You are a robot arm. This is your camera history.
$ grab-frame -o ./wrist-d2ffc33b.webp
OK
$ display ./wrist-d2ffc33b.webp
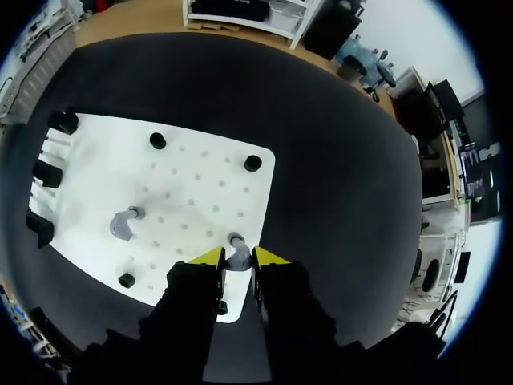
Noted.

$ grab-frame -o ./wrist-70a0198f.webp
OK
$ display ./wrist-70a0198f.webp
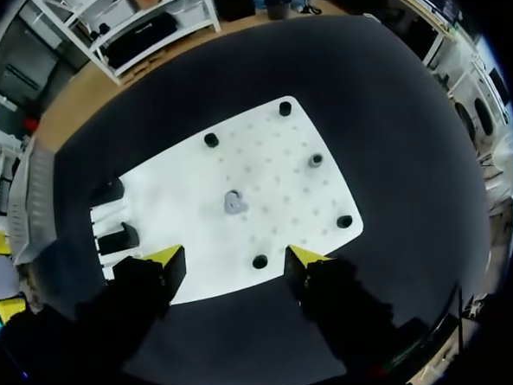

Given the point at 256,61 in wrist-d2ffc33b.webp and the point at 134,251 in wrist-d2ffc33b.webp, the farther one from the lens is the point at 256,61 in wrist-d2ffc33b.webp.
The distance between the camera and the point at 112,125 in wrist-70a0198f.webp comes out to 20.5 centimeters.
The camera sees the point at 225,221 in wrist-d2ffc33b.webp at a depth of 13.1 centimeters.
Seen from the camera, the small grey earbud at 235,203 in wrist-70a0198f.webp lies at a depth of 13.6 centimeters.
